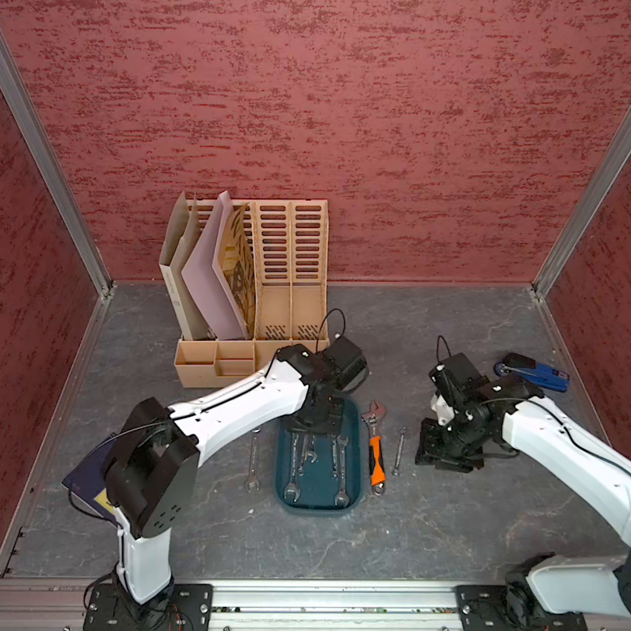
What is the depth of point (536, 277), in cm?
125.6
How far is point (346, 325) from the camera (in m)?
1.140
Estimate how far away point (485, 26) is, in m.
0.789
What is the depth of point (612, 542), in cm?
82.9
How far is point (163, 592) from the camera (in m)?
0.656
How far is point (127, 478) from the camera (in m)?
0.498
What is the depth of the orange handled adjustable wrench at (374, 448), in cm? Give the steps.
Real size ≈ 19.3 cm
Opposite edges: (373, 401), (376, 495)
Size in the image = √((376 − 373)² + (495 − 401)²) = 94 px
Focal length ≈ 460 px
Depth = focal length × real size / size in the image = 460 × 19.3 / 94 = 94.4 cm
